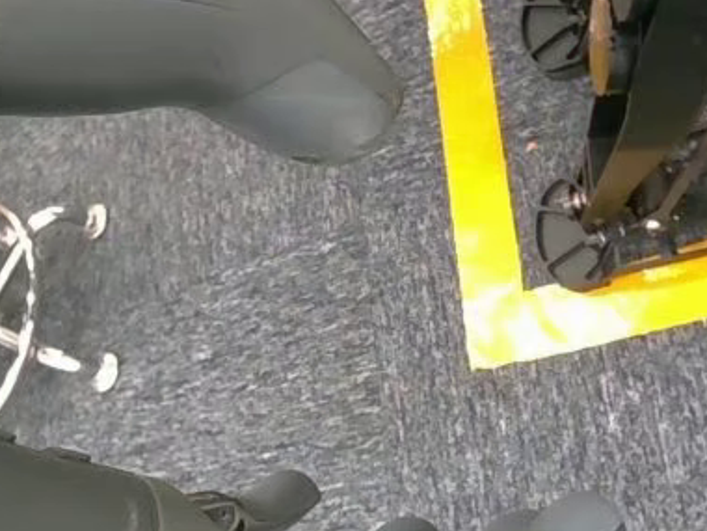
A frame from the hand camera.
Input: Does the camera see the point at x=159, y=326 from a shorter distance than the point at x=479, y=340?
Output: No.
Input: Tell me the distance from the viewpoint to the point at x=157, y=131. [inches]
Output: 45.3 inches.
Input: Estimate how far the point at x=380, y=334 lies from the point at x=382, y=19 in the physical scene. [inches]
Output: 14.5 inches.
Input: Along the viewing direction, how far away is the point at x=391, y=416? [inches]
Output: 31.5 inches.
